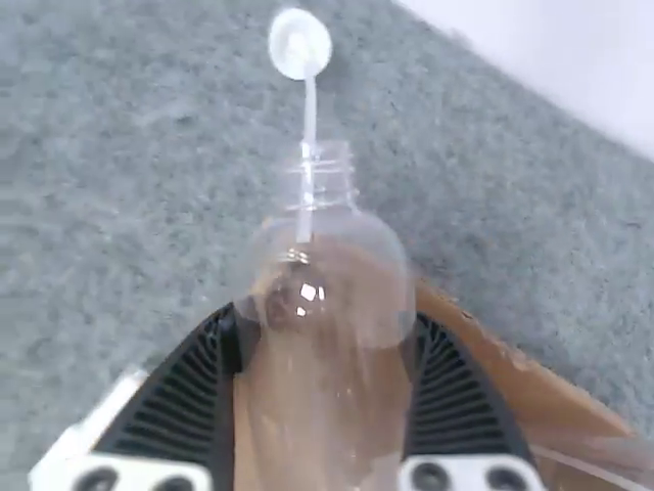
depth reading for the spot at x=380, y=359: 4.6 inches
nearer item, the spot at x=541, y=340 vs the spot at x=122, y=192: The spot at x=122, y=192
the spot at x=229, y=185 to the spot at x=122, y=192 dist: 1.6 inches
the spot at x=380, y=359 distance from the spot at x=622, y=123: 8.5 inches
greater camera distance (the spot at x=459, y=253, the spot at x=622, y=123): The spot at x=622, y=123
